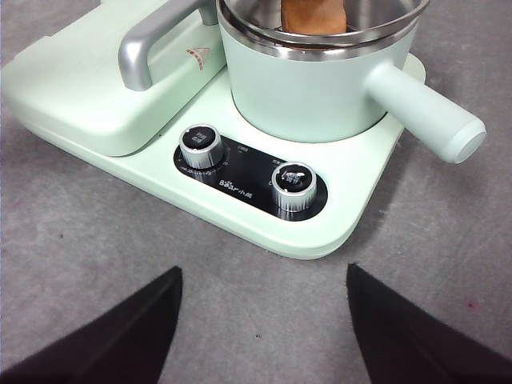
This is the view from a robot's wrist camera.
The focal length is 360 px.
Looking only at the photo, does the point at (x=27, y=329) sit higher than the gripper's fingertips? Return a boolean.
false
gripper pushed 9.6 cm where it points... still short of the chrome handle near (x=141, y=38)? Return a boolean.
true
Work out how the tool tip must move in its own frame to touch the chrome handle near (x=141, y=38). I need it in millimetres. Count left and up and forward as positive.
97, 81, 209
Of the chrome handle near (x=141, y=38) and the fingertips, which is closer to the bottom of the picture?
the fingertips
